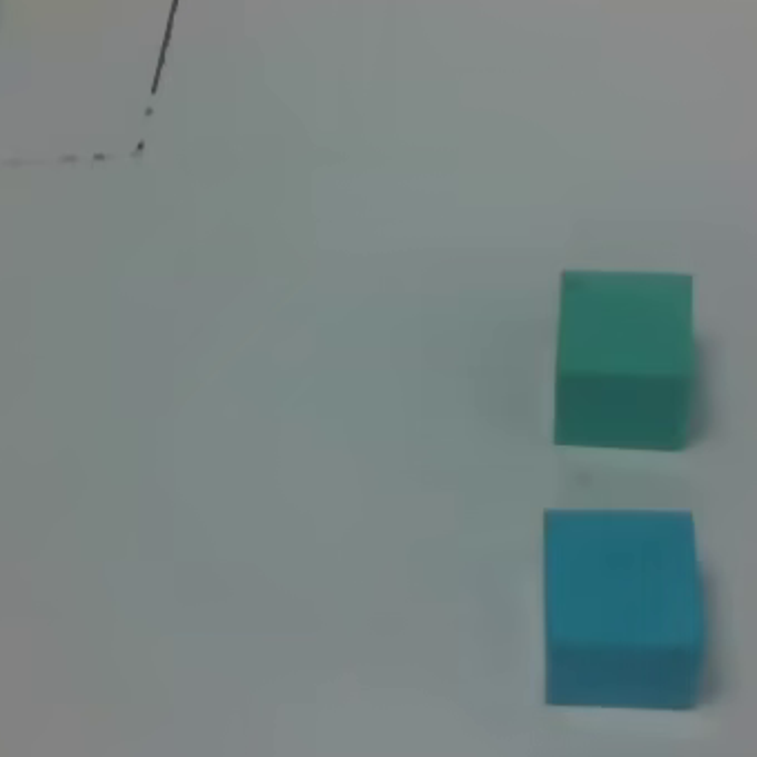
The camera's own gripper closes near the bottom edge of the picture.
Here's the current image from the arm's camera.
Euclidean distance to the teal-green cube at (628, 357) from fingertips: 29.8 cm
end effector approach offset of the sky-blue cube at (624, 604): 20.1 cm
